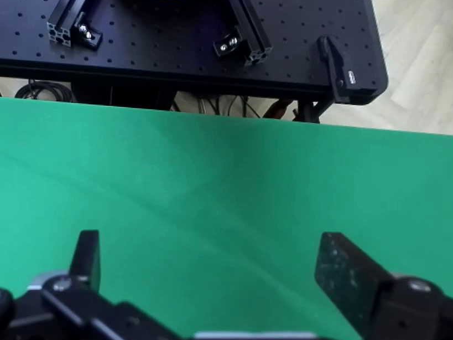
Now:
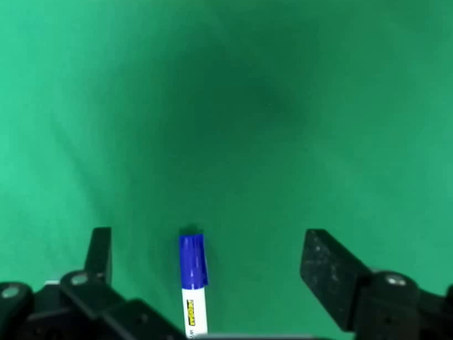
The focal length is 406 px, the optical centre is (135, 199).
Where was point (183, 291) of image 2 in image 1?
out of view
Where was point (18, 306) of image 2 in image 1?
on the gripper
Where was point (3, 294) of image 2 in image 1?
on the gripper
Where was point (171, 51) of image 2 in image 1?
[245, 299]
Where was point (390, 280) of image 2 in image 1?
on the gripper
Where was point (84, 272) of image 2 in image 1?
on the gripper
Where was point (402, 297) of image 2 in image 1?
on the gripper
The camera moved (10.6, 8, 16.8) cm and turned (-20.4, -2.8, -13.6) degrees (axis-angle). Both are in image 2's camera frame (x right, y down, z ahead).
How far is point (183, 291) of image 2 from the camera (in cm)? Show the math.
Match in image 1: out of view, so can't triangulate
Depth: about 27.7 cm
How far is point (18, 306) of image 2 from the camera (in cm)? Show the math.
Match in image 1: it moves with the camera, so can't triangulate
Depth: about 10.4 cm
